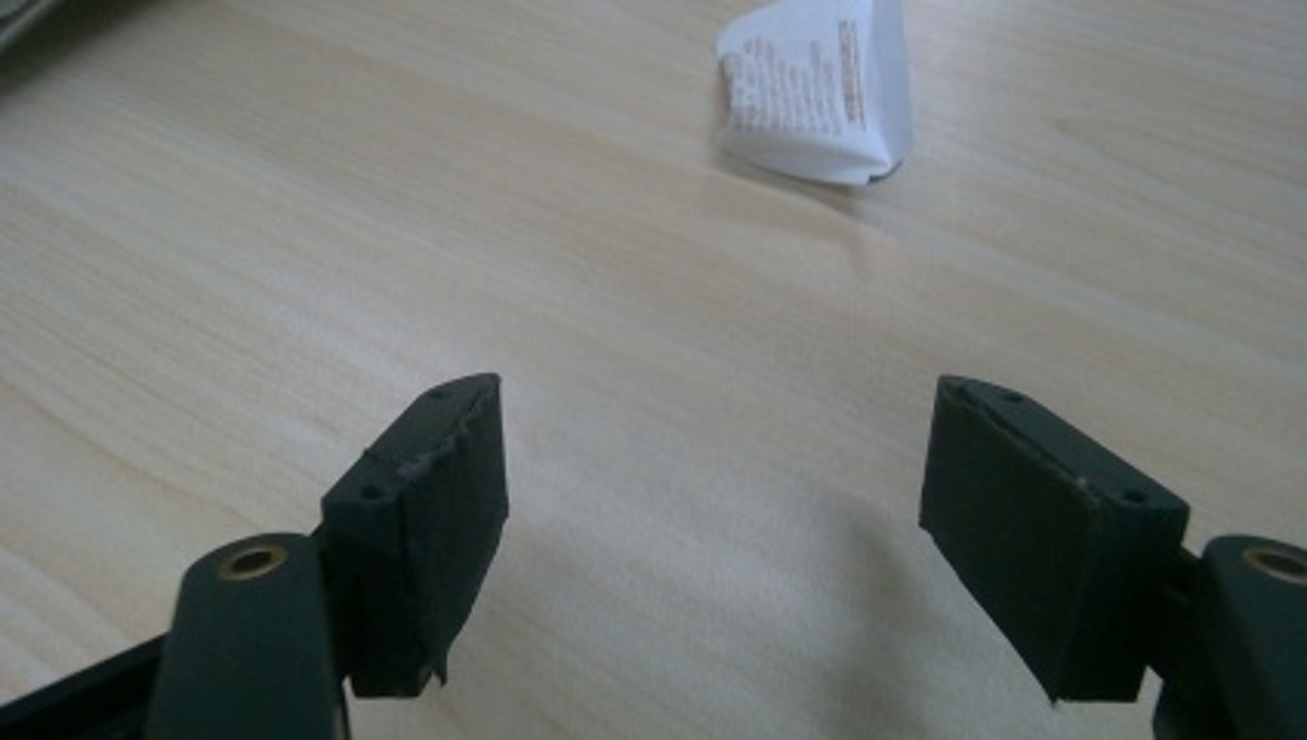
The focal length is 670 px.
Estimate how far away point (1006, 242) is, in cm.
15.7
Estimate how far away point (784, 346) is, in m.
0.14
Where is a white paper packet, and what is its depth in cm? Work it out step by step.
Pixel: (809, 53)
Endpoints: (729, 92), (907, 92)
Span in the image = 907 - 729 = 178 px
True span ≈ 4.4 cm
Distance from the camera = focal length × true span / span in the image = 670 × 4.4 / 178 = 16.6 cm
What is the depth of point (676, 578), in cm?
11.6
